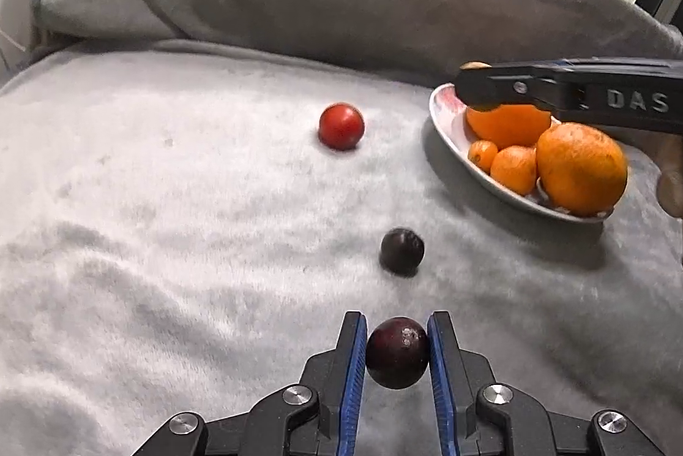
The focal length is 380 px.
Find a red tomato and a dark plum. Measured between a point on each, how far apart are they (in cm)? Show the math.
Red tomato: at (341, 124), depth ≈ 24.7 cm
Dark plum: at (399, 350), depth ≈ 10.9 cm
Difference across the image ≈ 11.3 cm
Depth difference = 24.7 - 10.9 = 13.8 cm
Total distance = √(difference across the image² + depth difference²) = √(11.3² + 13.8²) = 17.8 cm
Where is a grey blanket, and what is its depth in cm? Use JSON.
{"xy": [141, 237], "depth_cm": 16.0}
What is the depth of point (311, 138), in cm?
25.8
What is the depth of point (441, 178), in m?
0.27
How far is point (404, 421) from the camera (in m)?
0.14
